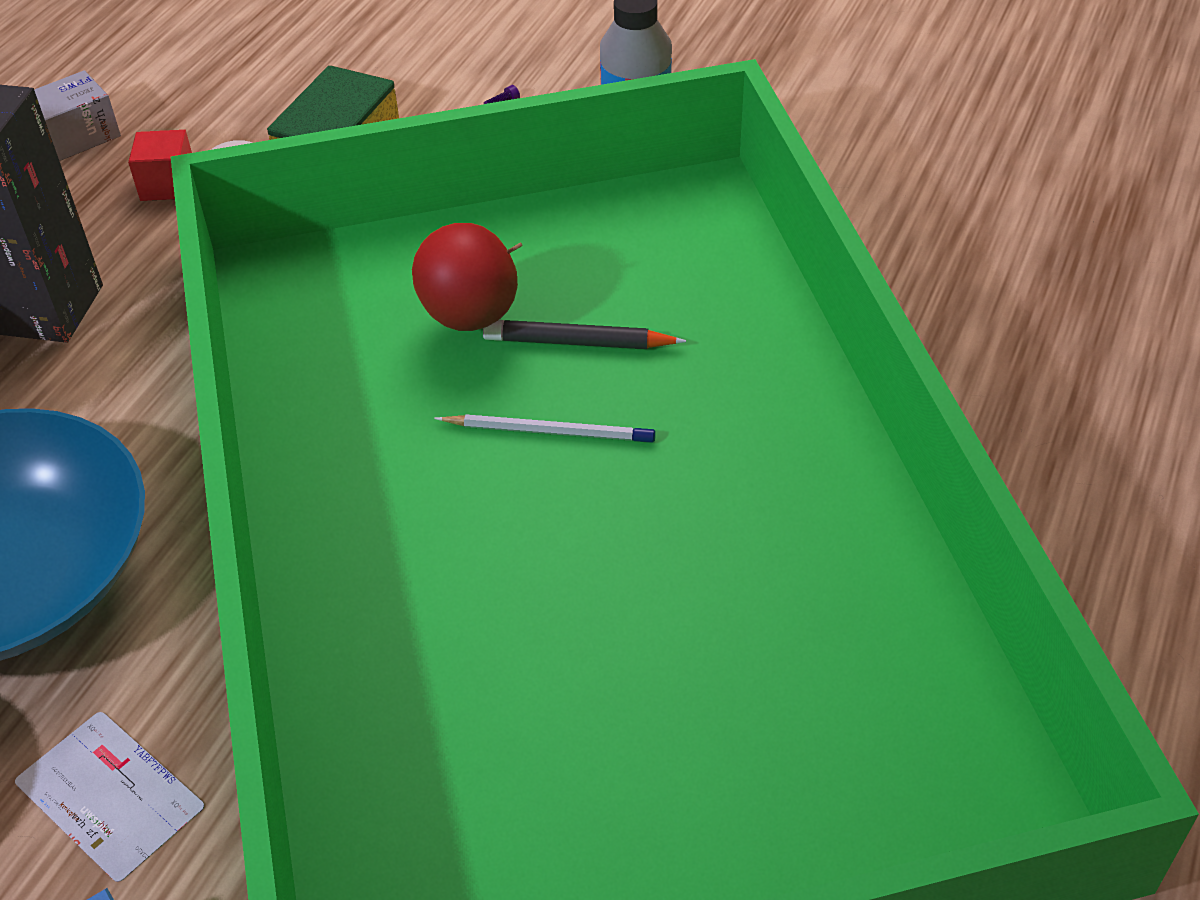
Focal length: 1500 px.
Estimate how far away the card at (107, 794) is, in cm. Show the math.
True span ≈ 5.4 cm
Endpoints: (68, 835), (148, 753)
Span in pixels = √((148 − 68)² + (835 − 753)²) = 115 px
Distance = focal length × true span ÷ span in pixels = 1500 × 5.4 ÷ 115 = 70.4 cm
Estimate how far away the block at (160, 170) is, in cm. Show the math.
True span ≈ 4.7 cm
Endpoints: (158, 131), (162, 199)
Span in pixels = √((162 − 158)² + (199 − 131)²) = 68 px
Distance = focal length × true span ÷ span in pixels = 1500 × 4.7 ÷ 68 = 103.7 cm
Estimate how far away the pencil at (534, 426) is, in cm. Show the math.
True span ≈ 13.2 cm
Endpoints: (436, 418), (654, 436)
Span in pixels = √((654 − 436)² + (436 − 418)²) = 219 px
Distance = focal length × true span ÷ span in pixels = 1500 × 13.2 ÷ 219 = 90.4 cm
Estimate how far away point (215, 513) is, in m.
0.769
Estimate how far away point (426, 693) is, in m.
0.778
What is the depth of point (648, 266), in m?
1.002
